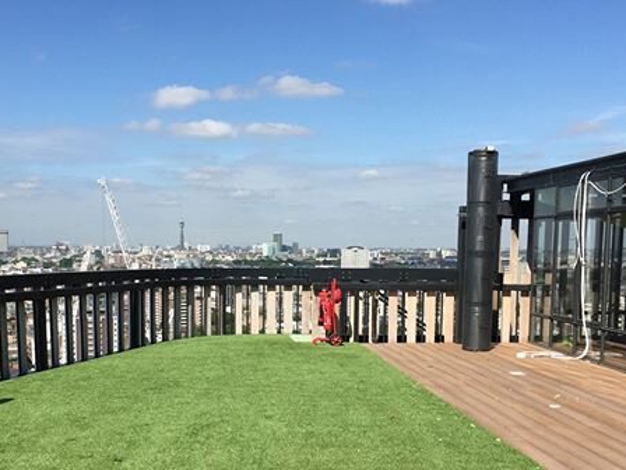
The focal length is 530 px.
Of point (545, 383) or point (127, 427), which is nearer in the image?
point (127, 427)

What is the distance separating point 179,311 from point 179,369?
2.48 m

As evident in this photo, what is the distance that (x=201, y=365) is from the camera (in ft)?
21.0

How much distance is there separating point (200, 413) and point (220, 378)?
127cm

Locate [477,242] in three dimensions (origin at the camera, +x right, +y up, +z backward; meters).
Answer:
(2.44, -0.12, -8.01)

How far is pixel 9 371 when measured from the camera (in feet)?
18.6

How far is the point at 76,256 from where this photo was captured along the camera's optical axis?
40.5ft

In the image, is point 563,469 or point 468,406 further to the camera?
point 468,406

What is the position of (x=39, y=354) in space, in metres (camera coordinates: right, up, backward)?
(-3.23, -1.41, -6.11)

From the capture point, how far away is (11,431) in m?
3.99

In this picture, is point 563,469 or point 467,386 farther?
point 467,386

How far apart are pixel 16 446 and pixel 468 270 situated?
635 centimetres

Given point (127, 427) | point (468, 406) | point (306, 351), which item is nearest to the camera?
point (127, 427)

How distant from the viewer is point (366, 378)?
19.6 feet

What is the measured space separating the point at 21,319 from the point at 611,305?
723cm

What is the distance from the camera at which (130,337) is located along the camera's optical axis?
770 cm

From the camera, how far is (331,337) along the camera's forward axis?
812 cm

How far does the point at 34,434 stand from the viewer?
394 centimetres

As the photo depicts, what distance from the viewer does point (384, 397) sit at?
5.18 meters

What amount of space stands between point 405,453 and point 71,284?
476cm

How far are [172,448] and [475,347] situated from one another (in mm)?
5355

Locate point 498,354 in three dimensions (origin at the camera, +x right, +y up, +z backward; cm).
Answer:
(263, -170, -768)

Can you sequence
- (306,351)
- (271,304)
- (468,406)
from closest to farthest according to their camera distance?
(468,406), (306,351), (271,304)
